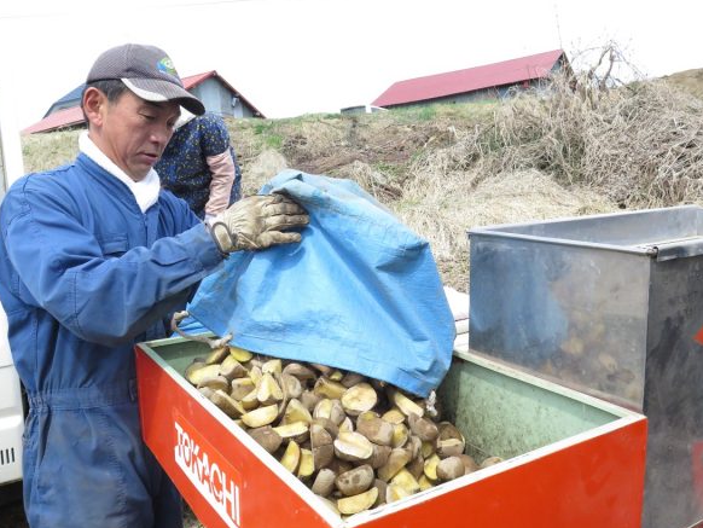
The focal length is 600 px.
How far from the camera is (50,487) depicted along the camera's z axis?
1.59 meters

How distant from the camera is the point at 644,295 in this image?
46.2 inches

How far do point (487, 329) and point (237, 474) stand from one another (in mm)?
797

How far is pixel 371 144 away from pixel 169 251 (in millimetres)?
12035

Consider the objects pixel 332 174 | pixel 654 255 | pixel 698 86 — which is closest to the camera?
pixel 654 255

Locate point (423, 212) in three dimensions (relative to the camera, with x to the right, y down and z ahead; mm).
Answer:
(864, -626, 7189)

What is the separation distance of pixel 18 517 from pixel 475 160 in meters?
7.53

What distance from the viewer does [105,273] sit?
128 centimetres

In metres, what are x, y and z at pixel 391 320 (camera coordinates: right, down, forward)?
(0.09, 0.13, 1.36)

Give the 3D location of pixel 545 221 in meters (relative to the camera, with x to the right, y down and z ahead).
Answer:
(0.58, -0.13, 1.81)

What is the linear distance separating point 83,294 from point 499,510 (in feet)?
3.07

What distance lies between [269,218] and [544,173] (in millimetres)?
7355

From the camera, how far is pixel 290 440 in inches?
47.1

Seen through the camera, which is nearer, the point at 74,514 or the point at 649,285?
the point at 649,285

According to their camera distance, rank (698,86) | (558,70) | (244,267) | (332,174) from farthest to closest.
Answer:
1. (698,86)
2. (332,174)
3. (558,70)
4. (244,267)

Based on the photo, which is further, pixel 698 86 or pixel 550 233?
pixel 698 86

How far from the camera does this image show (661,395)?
1.23 m

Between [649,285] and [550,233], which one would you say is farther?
[550,233]

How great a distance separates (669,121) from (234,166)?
6.16 m

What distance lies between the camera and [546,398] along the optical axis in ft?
4.20

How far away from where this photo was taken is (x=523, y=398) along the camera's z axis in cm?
135

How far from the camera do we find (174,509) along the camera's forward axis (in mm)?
1908

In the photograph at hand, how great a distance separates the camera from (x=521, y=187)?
7.64 metres
